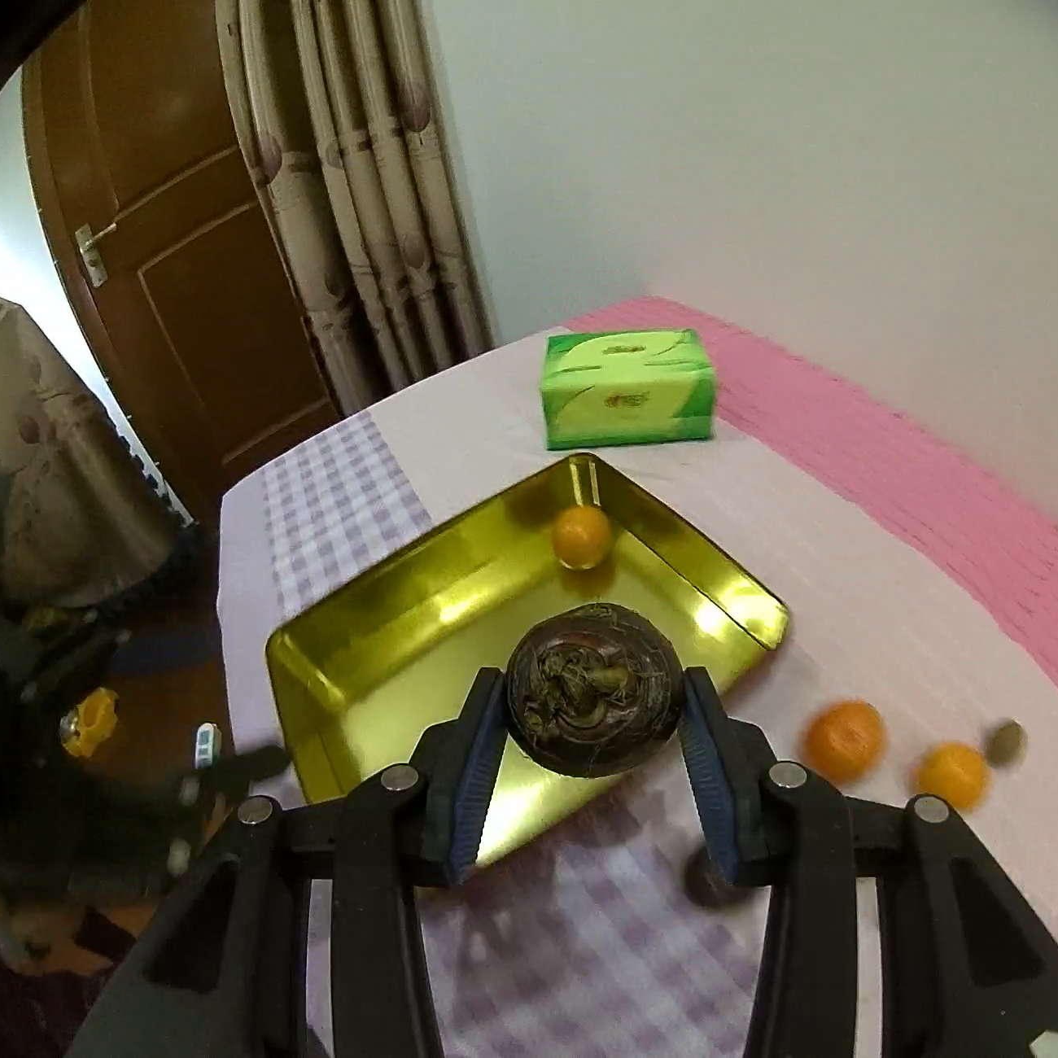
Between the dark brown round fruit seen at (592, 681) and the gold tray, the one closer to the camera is the dark brown round fruit.
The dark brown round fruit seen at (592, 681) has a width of 39 mm.
